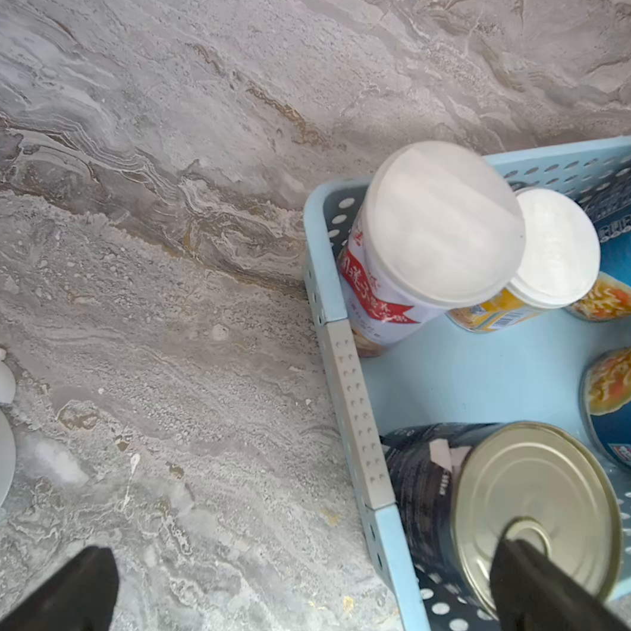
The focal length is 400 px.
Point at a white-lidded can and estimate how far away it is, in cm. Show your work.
Location: (435, 245)
Opposite edges: (381, 166), (454, 307)
Apparent size = √((454 - 381)² + (307 - 166)²) = 159 px
Physical size ≈ 5.9 cm
Distance from the camera = focal length · physical size / apparent size = 400 · 5.9 / 159 = 14.8 cm
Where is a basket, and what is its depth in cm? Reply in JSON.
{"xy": [455, 374], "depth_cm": 27.4}
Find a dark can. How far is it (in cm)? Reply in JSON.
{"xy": [487, 481], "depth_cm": 15.3}
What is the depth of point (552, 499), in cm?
15.7
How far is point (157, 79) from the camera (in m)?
0.28
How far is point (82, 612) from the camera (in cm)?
8.2
